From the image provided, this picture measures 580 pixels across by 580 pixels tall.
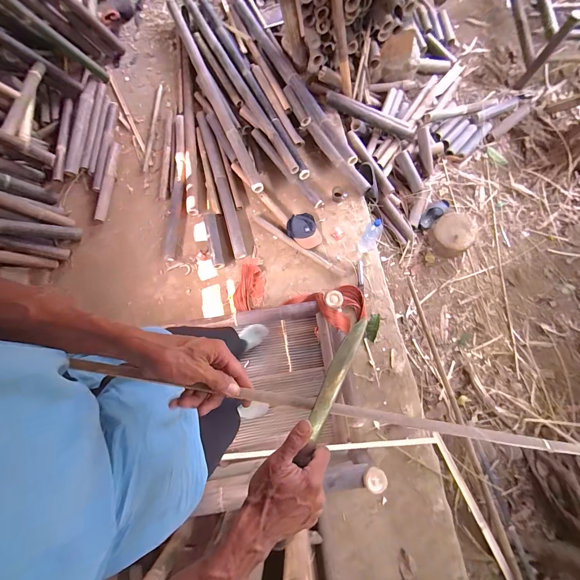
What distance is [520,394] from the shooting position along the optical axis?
1.637 m

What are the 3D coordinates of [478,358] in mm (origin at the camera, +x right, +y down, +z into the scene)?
(1147, 420, 1708)

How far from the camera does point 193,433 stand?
52.1 cm

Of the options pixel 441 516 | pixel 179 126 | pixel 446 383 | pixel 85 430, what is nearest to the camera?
pixel 85 430

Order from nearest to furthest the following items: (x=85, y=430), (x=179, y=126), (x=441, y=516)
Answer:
(x=85, y=430) < (x=441, y=516) < (x=179, y=126)

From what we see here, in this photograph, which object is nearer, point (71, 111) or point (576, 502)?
point (576, 502)

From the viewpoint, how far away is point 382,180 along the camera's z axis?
176.8 centimetres

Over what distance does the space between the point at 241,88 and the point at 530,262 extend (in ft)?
7.254

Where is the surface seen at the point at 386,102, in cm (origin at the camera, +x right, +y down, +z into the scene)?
(68.4, -132.0, 198.0)

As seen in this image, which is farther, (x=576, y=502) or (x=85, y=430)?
(x=576, y=502)

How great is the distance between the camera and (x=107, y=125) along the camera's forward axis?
6.009ft

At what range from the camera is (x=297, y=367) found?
1245 mm

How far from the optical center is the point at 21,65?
1.682 meters

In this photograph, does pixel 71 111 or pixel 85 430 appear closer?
pixel 85 430

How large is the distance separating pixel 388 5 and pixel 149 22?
1.687 m

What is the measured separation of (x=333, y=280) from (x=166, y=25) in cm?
218.5

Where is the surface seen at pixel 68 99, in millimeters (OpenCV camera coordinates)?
(-1454, -1246, 1841)

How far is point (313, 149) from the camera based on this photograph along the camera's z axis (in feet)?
5.848

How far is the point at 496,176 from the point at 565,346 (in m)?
1.169

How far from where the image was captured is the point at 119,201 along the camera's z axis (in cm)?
181.1

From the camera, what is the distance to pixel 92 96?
179.1 cm

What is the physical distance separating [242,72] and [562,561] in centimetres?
324.8

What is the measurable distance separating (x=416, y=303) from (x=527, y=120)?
1.509 m
